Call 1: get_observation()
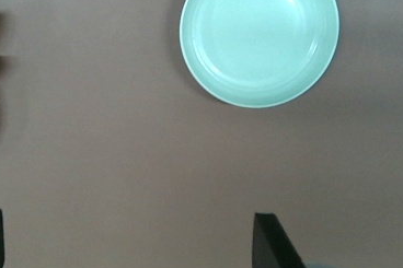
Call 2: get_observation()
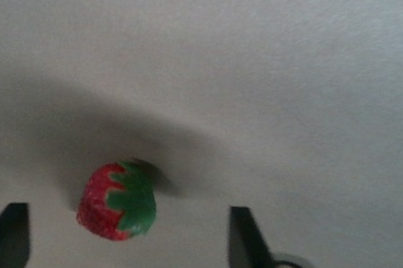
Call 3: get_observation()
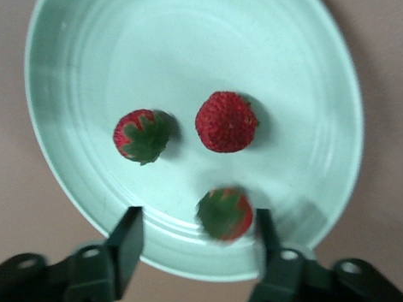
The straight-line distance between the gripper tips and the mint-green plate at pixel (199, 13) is 11.4 centimetres.
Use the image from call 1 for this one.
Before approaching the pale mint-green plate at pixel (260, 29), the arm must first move 14.4 centimetres to the right and 9.0 centimetres up.
